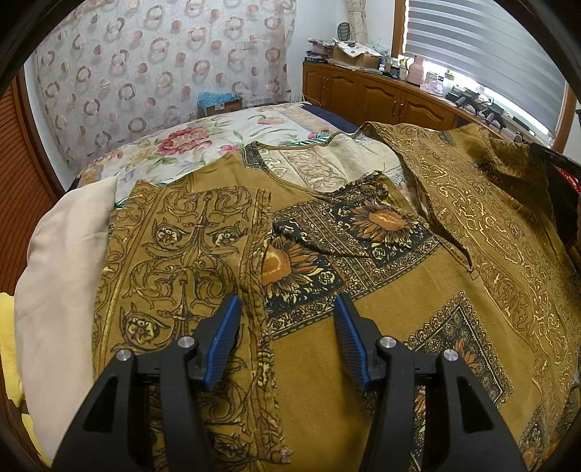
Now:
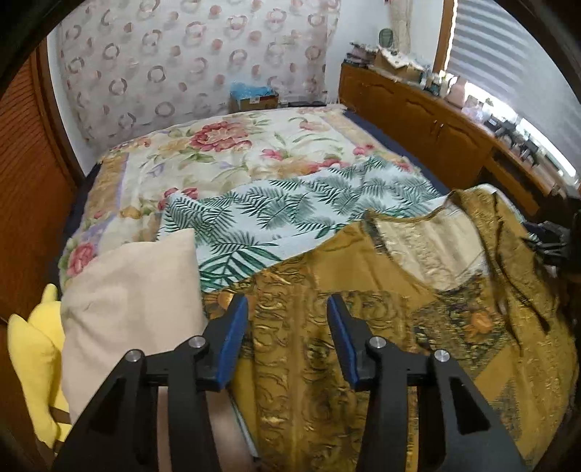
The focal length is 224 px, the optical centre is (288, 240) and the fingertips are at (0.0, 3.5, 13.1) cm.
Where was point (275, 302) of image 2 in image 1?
[138, 193]
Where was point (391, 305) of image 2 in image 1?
[245, 195]
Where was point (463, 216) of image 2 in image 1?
[377, 143]
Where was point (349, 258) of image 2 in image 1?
[220, 173]
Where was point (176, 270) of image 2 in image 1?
[94, 197]
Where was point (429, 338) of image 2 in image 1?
[302, 231]
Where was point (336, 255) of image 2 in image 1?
[212, 174]
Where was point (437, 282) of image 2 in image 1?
[323, 187]
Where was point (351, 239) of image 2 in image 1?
[227, 161]
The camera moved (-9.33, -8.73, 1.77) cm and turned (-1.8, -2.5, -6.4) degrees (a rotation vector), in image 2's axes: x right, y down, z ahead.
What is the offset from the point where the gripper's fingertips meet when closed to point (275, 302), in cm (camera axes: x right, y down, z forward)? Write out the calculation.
Same point in image 1: (138, 193)
Lens distortion: too large to triangulate
Depth by eye ≈ 13.9 cm
Right of the camera = (x − centre x) × depth ÷ focal length = (275 − 288) × 13.9 ÷ 224 = -0.8 cm
Down from the camera = (y − centre y) × depth ÷ focal length = (302 − 240) × 13.9 ÷ 224 = 3.8 cm
From the fingertips = (right, down, depth) − fingertips = (-0.8, 3.8, 13.9) − (0.0, 3.5, 13.1) = (-0.8, 0.3, 0.8) cm
Between the fingers? maybe
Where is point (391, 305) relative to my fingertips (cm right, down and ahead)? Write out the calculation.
Same point in image 1: (245, 195)
Lens distortion: too large to triangulate
Depth by eye ≈ 15.1 cm
Right of the camera ≈ 7.7 cm
Down from the camera ≈ 4.9 cm
From the fingertips = (right, down, depth) − fingertips = (7.7, 4.9, 15.1) − (0.0, 3.5, 13.1) = (7.7, 1.4, 2.0) cm
Between the fingers? no
